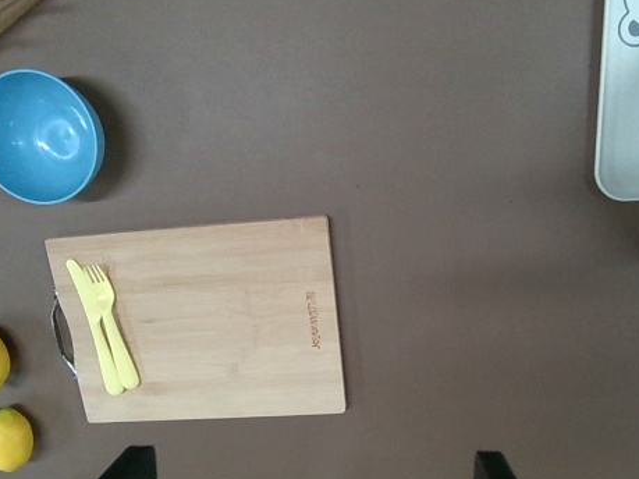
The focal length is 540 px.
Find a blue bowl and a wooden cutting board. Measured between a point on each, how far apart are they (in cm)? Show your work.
Blue bowl: pixel (36, 132), depth: about 58.7 cm
Wooden cutting board: pixel (226, 309), depth: about 63.0 cm
Difference across the image: about 27.9 cm
Depth difference = 63.0 - 58.7 = 4.3 cm
Straight-line distance = sqrt(difference across the image^2 + depth difference^2) = sqrt(27.9^2 + 4.3^2) = 28.2 cm
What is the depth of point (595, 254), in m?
0.597
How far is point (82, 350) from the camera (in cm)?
65.6
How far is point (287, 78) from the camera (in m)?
0.570
